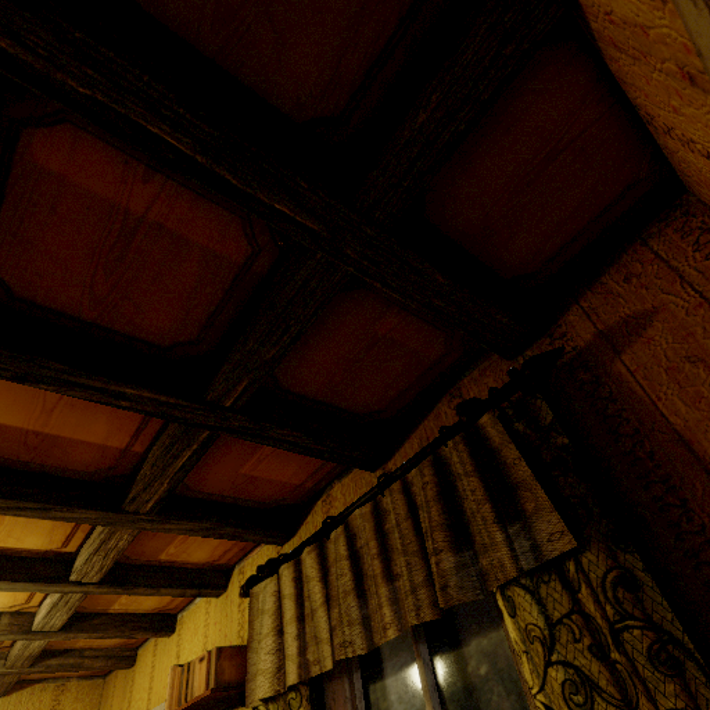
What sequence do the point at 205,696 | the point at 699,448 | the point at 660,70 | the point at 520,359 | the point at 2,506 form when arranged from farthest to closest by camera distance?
1. the point at 205,696
2. the point at 2,506
3. the point at 520,359
4. the point at 699,448
5. the point at 660,70

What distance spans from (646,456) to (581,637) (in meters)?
0.50

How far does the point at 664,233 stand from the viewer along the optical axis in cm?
136

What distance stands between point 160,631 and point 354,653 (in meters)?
2.45

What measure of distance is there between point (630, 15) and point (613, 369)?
0.90 metres

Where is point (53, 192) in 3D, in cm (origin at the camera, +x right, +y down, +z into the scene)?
(-73, -39, 115)

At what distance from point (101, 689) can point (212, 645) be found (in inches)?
94.9

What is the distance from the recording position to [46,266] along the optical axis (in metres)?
1.28

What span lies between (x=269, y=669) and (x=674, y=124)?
7.53 feet

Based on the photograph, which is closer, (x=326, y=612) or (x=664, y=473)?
(x=664, y=473)

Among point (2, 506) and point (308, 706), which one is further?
point (2, 506)

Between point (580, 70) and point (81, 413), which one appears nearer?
point (580, 70)

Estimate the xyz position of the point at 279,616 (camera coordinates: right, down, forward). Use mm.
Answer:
(-336, 1178, 1951)

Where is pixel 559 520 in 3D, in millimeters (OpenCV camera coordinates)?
(522, 424, 1076)

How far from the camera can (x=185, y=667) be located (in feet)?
7.87

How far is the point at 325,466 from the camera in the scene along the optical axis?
7.27 ft

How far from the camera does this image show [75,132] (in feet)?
3.51

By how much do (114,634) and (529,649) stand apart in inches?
125

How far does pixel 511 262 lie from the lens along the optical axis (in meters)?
1.49

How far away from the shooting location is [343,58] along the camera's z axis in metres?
1.03

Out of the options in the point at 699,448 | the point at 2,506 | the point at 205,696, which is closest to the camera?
the point at 699,448

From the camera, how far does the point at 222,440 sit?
1940mm

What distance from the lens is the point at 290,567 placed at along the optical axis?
198 cm
